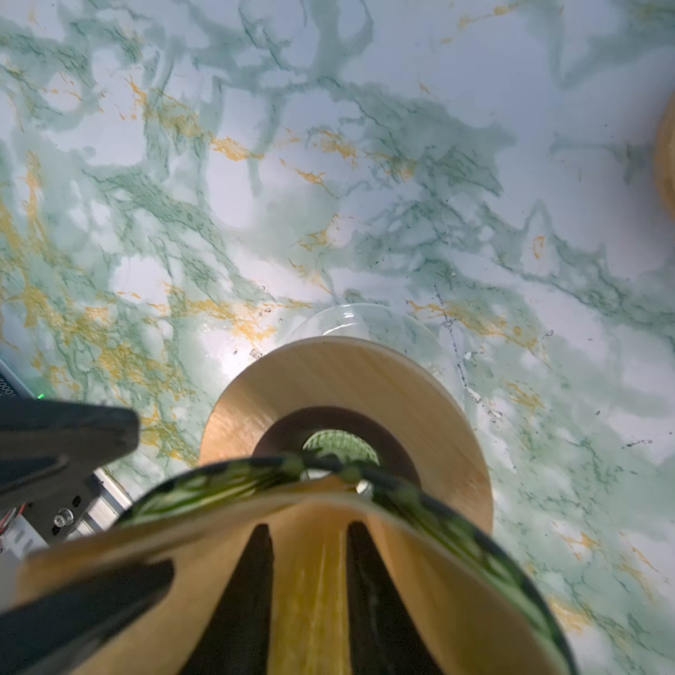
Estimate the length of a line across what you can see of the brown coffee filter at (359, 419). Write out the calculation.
Physical size ≈ 8.3 cm
Opposite edges: (226, 388), (480, 449)
Size in pixels = sqrt((480 - 226)^2 + (449 - 388)^2) = 261 px
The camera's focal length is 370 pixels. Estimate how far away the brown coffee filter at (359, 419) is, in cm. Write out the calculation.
Distance from the camera = focal length * physical size / size in pixels = 370 * 8.3 / 261 = 11.8 cm
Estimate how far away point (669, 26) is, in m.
0.185
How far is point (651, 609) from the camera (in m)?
0.222
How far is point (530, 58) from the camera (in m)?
0.200
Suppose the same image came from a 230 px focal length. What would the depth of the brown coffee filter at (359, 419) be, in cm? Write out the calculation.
Distance from the camera = focal length * physical size / size in pixels = 230 * 8.3 / 261 = 7.3 cm
